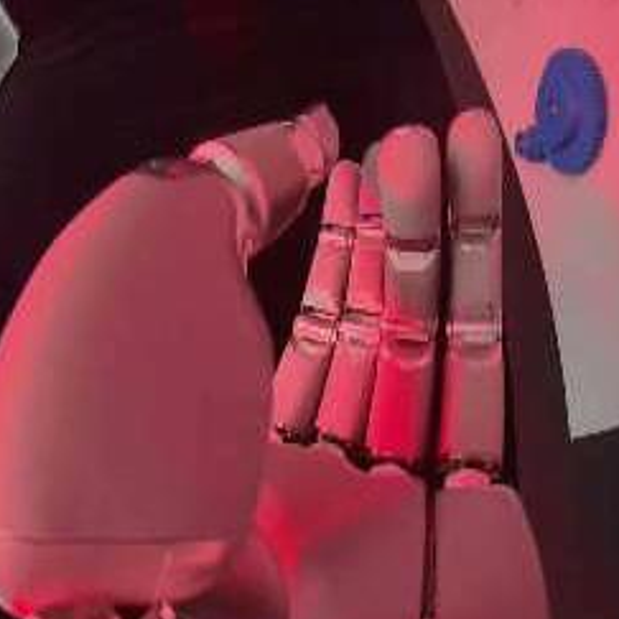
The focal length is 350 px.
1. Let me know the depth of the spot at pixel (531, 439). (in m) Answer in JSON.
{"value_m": 0.264}
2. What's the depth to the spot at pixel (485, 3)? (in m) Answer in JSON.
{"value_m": 0.250}
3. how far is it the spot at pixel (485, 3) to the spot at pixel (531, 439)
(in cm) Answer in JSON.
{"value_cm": 30.5}
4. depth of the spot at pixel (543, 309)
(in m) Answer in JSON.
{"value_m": 0.246}
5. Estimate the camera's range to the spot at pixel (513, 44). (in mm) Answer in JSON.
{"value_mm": 222}
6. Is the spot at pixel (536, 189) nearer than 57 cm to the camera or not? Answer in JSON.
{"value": true}
